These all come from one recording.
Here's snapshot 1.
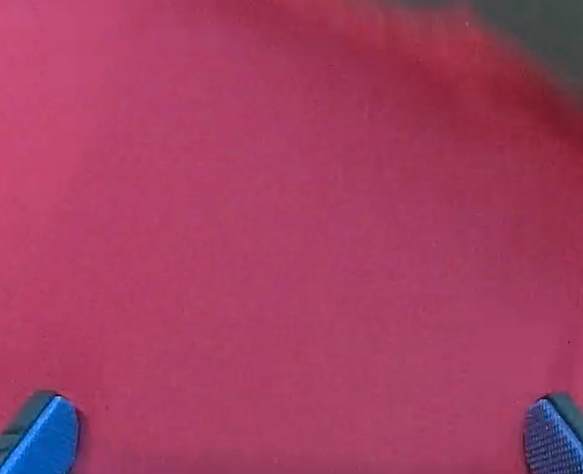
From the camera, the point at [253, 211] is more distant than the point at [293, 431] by 4.6 cm.
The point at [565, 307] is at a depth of 16.7 cm.
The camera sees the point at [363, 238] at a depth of 18.1 cm.
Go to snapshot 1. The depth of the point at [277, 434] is 14.1 cm.
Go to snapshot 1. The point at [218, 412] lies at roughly 14.4 cm from the camera.
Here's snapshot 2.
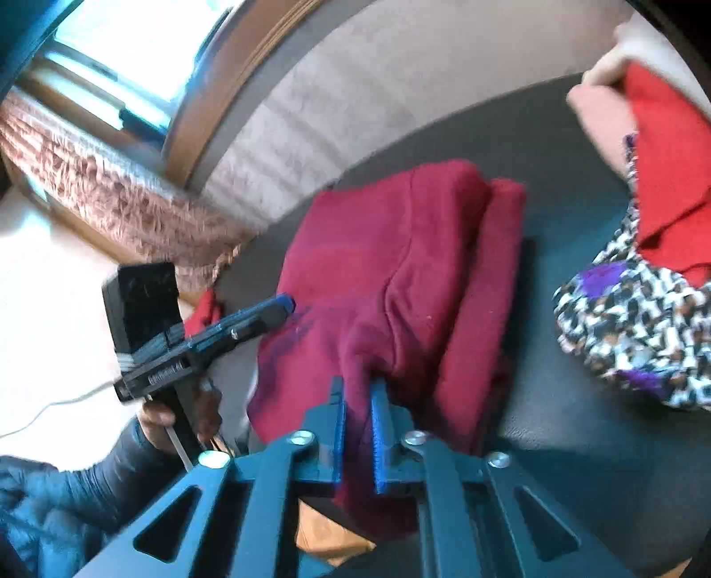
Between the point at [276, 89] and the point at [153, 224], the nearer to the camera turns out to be the point at [276, 89].
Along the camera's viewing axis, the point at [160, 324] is 23.4 cm out.
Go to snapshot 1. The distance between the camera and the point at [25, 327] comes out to 16.0 cm.
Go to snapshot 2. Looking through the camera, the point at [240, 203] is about 74.8 cm away.
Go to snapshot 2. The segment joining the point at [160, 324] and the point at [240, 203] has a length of 64.1 cm.
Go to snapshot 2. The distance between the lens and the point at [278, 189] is 67.6 cm.
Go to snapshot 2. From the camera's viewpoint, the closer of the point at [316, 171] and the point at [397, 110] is the point at [397, 110].
